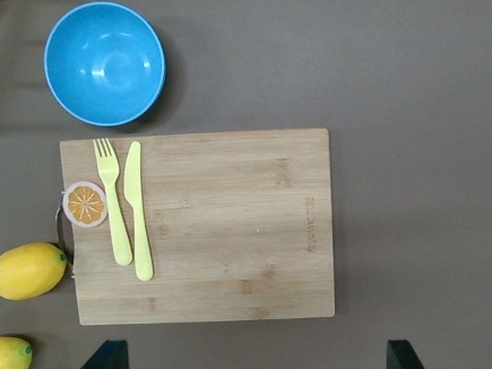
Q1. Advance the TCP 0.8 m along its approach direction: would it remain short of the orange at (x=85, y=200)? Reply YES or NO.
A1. NO.

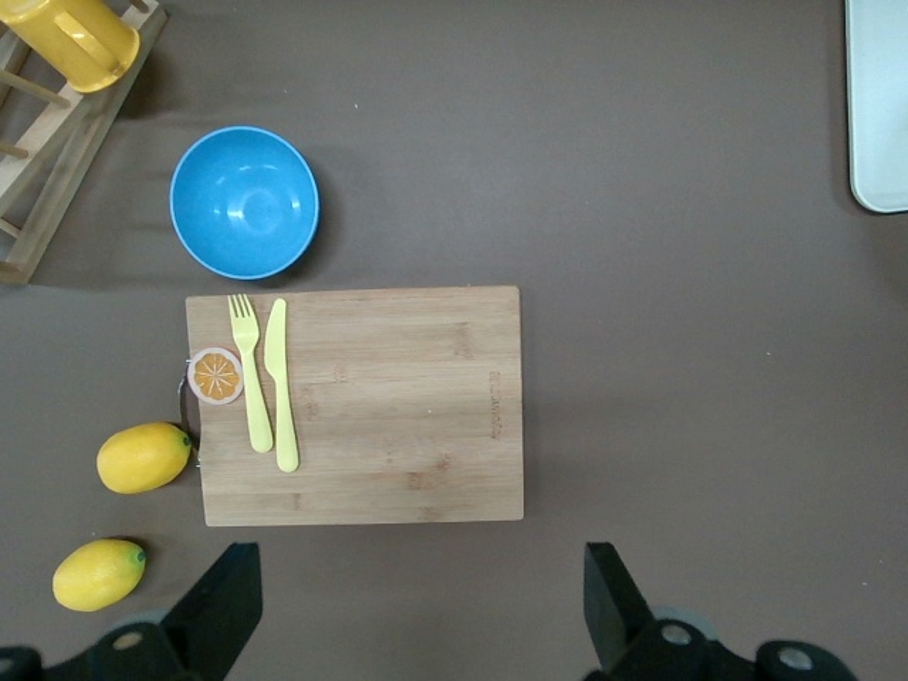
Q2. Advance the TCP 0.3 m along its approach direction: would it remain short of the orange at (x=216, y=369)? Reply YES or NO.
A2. YES.

